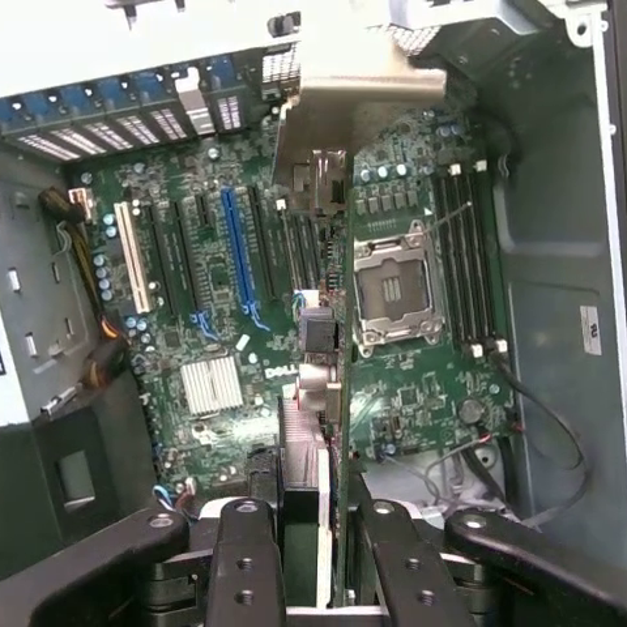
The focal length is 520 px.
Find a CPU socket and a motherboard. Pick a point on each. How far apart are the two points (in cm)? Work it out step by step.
CPU socket: pixel (396, 277), depth ≈ 41.3 cm
Motherboard: pixel (210, 271), depth ≈ 41.0 cm
Offset across the image ≈ 14.8 cm
Depth offset = 41.3 - 41.0 = 0.3 cm
Total distance = sqrt(offset across the image^2 + depth offset^2) = sqrt(14.8^2 + 0.3^2) = 14.8 cm
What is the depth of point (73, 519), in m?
0.293
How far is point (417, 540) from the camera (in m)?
0.095
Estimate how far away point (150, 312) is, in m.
0.412
